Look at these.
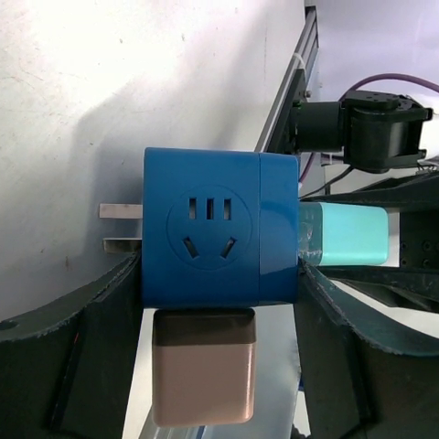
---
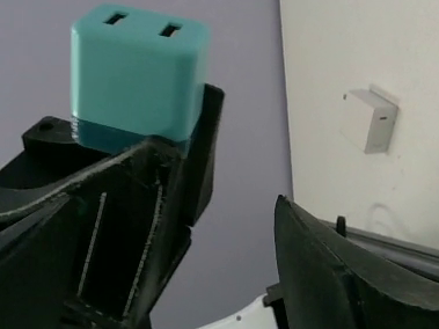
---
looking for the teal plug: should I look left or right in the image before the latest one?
right

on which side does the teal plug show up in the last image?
left

